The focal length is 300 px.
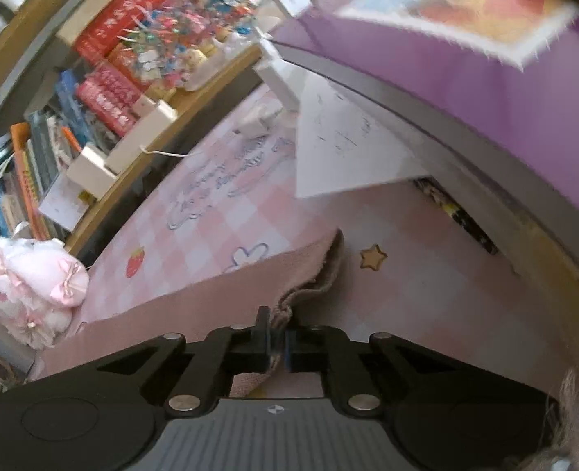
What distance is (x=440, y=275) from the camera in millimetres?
142

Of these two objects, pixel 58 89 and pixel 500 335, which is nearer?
pixel 500 335

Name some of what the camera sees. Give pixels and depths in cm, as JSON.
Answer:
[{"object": "purple box", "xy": [489, 70], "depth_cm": 4.5}]

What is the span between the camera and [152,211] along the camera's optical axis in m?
0.362

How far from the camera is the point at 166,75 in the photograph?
1.207 feet

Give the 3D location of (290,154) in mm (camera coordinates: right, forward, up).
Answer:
(1, 261, 70)

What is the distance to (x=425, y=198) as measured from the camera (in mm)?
168

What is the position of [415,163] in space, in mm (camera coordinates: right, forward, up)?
(53, 118, 30)

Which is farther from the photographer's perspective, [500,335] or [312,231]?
[312,231]

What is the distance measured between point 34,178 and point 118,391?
51.4 centimetres

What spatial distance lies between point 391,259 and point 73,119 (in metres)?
0.476

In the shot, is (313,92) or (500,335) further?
(313,92)

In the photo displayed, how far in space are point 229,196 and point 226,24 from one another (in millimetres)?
284

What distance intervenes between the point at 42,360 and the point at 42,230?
232 millimetres

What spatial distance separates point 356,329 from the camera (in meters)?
0.152

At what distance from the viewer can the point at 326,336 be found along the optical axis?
0.091m

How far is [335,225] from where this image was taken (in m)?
0.195

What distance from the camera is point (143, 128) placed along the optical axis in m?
0.378
